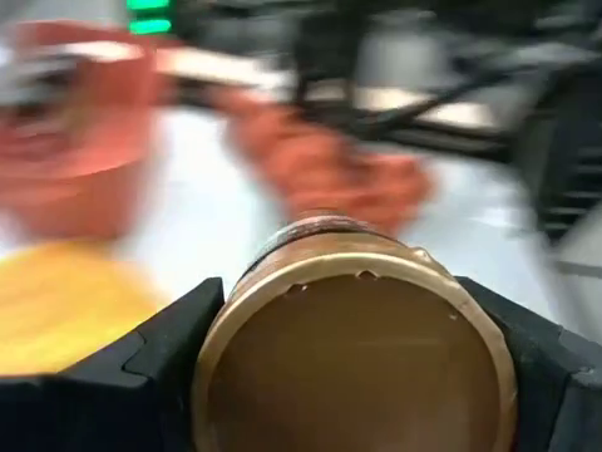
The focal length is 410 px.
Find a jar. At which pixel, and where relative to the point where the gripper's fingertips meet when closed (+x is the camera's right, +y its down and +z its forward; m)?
(354,339), offset (0.000, 0.001, -0.033)

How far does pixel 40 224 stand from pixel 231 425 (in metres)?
0.40

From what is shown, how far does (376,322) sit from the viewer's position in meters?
0.07

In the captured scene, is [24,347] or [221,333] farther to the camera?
[24,347]

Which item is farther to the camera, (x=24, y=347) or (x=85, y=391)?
(x=24, y=347)

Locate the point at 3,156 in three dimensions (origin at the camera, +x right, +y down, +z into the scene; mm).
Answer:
(-336, -79, 455)

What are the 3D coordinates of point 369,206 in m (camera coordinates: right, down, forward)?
(0.087, -0.025, 0.519)

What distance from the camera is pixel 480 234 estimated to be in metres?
0.59

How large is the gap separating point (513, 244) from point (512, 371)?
577mm

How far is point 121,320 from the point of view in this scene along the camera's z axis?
0.35m

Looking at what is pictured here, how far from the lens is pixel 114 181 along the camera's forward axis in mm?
381

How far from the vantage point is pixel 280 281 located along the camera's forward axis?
0.07 metres

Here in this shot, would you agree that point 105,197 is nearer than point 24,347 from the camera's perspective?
No

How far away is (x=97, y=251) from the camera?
443 mm

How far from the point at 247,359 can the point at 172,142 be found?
56.4cm

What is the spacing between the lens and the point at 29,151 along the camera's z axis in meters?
0.46

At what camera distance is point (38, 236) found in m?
0.41
